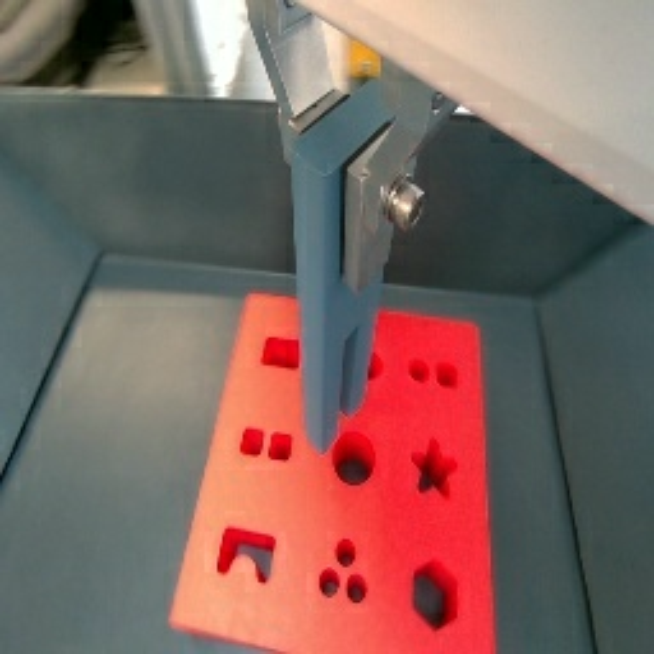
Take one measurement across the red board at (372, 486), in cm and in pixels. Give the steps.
Real size ≈ 22.7 cm
Edge pixels: (207, 464), (485, 501)
Size in the image = sqrt((485 - 207)^2 + (501 - 464)^2) = 280 px
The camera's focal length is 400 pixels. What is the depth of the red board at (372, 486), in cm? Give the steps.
Depth = focal length * real size / size in the image = 400 * 22.7 / 280 = 32.4 cm
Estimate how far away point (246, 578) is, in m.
0.30
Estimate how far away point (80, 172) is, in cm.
43.6
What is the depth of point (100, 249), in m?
0.50
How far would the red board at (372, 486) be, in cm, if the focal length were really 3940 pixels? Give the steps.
Depth = focal length * real size / size in the image = 3940 * 22.7 / 280 = 319.4 cm
